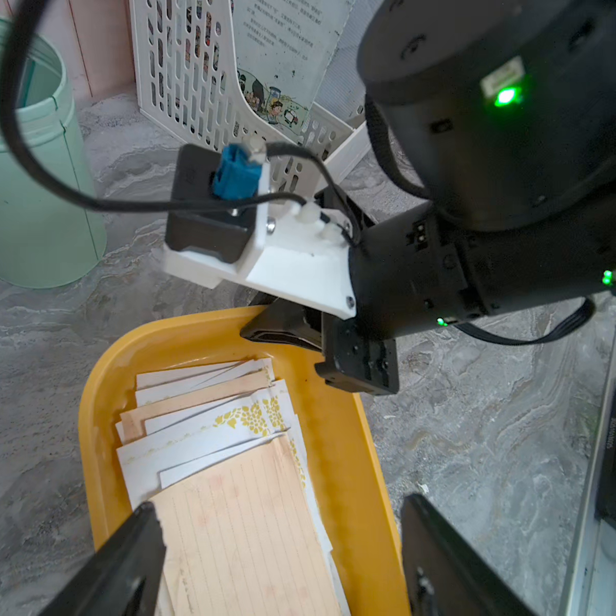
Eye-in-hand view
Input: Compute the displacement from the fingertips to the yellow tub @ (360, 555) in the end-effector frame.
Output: 6 cm to the right, 17 cm down, 9 cm forward
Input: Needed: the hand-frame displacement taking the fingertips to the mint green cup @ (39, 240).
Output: 18 cm to the left, 2 cm up, 20 cm forward
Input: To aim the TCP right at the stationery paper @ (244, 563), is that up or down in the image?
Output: down
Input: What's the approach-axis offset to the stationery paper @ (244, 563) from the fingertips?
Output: 8 cm
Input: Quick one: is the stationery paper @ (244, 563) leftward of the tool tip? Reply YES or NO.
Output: YES
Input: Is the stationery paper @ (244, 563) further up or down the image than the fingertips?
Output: down
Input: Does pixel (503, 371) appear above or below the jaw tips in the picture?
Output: above
